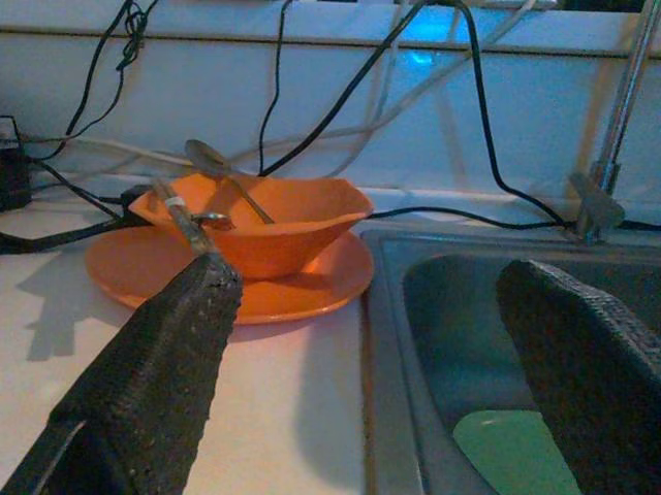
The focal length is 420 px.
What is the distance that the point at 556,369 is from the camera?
0.077 m

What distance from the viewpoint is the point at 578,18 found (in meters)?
0.421

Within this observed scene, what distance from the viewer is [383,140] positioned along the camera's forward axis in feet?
1.579

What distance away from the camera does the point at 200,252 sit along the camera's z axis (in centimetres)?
20.7

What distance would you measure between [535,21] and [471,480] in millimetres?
443

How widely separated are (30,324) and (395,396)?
0.232 metres

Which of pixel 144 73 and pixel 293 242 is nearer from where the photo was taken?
pixel 293 242

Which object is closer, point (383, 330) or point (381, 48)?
point (383, 330)

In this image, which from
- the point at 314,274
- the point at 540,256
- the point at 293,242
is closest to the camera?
the point at 293,242

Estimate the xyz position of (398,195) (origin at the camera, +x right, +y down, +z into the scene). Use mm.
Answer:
(76, -67, 507)

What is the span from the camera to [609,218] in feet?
1.407

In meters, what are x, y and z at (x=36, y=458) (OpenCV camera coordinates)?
(-0.037, 0.026, 0.051)

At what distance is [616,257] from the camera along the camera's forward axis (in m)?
0.439

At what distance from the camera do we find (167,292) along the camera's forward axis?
0.080m

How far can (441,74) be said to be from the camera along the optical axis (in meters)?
0.445

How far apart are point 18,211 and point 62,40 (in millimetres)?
200

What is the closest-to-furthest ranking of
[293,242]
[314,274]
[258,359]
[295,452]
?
1. [295,452]
2. [258,359]
3. [293,242]
4. [314,274]

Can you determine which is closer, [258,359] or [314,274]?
[258,359]

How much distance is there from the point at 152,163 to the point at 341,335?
1.188ft

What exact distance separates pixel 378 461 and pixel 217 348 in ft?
0.387

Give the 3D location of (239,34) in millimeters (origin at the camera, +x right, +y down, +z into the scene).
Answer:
(-103, -231, 440)

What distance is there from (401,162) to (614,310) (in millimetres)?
440

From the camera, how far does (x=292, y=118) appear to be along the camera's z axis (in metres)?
0.467
